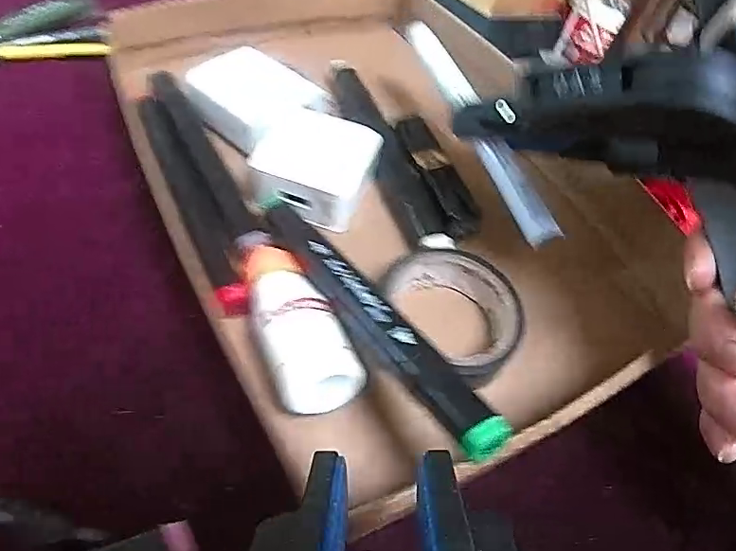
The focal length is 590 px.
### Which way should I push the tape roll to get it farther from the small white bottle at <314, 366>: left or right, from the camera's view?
Right

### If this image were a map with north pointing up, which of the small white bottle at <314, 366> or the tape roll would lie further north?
The tape roll

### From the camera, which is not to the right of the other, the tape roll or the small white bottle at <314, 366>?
The small white bottle

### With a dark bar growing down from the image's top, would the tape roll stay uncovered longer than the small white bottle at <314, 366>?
No

